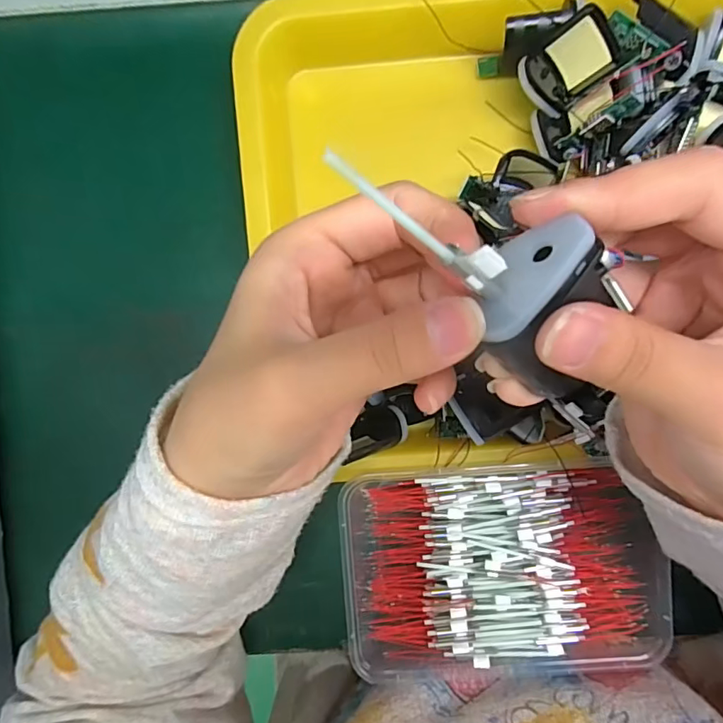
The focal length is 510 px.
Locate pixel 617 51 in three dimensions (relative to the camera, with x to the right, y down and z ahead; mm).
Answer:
(131, -155, 264)

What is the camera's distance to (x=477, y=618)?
0.26 metres

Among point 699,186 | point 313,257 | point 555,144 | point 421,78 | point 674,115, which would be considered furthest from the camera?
point 421,78

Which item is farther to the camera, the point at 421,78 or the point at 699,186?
the point at 421,78

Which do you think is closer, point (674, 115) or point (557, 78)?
point (674, 115)

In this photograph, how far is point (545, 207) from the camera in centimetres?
11.8

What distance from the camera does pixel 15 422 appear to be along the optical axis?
330 mm

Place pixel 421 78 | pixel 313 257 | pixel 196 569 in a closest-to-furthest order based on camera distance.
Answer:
pixel 313 257 < pixel 196 569 < pixel 421 78

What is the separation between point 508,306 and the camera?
11.9cm

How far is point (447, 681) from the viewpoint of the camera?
0.25 meters

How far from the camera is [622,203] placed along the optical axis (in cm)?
11.5

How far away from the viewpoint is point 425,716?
0.772ft

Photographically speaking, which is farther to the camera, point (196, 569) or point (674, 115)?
point (674, 115)

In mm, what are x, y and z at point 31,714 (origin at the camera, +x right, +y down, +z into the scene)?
(-148, 160, 224)

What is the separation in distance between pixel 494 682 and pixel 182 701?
15.8 centimetres

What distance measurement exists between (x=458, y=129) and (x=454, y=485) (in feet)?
0.70

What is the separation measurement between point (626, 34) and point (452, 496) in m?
0.25

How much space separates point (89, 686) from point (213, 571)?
0.352ft

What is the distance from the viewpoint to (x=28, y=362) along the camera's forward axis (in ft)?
1.12

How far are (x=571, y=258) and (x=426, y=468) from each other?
17.6cm

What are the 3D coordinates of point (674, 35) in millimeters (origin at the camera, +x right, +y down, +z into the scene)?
(163, -166, 269)

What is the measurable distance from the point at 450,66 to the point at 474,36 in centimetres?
2.4

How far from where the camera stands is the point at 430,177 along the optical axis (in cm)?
32.5
